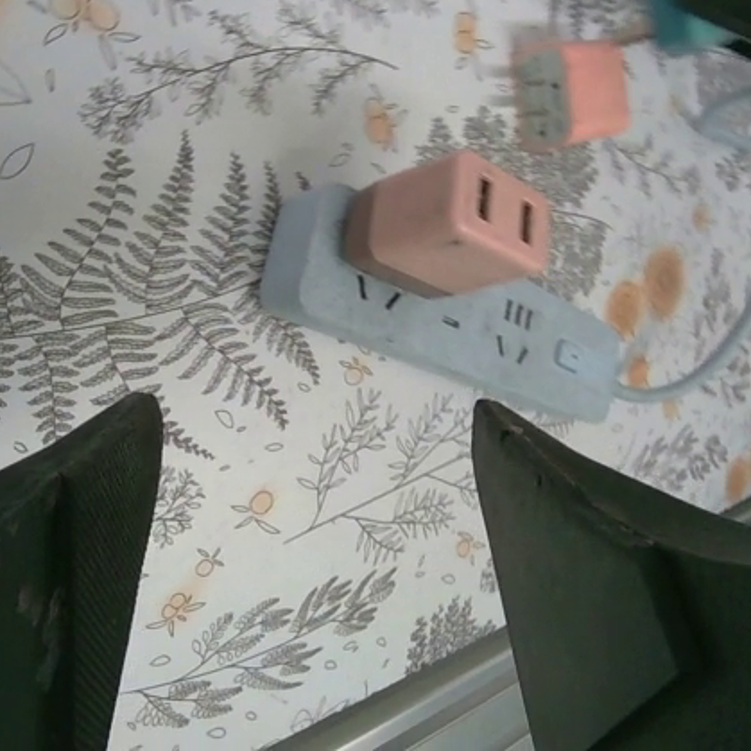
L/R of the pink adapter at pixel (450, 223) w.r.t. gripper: Right
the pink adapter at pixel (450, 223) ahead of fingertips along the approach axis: 5.5 centimetres
